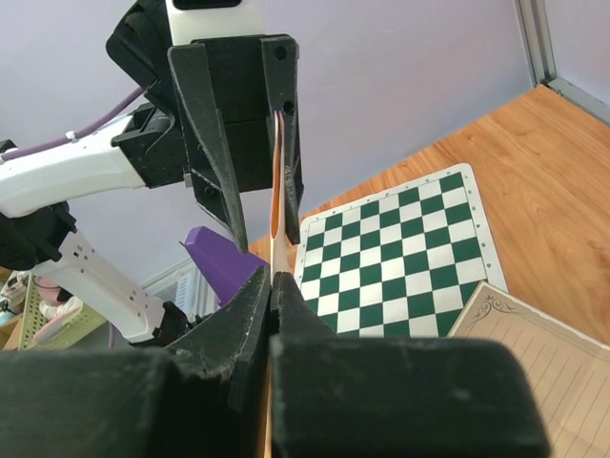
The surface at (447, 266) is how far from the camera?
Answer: about 23.4 in
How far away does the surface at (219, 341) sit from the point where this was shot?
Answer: about 3.2 in
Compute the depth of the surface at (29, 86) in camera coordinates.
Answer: about 26.5 in
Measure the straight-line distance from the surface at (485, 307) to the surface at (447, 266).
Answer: about 5.2 in
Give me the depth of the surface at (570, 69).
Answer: about 27.7 in
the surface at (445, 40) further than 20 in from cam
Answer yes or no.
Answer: yes
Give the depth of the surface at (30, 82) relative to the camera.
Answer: about 26.4 in
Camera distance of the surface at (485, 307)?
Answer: about 18.4 in
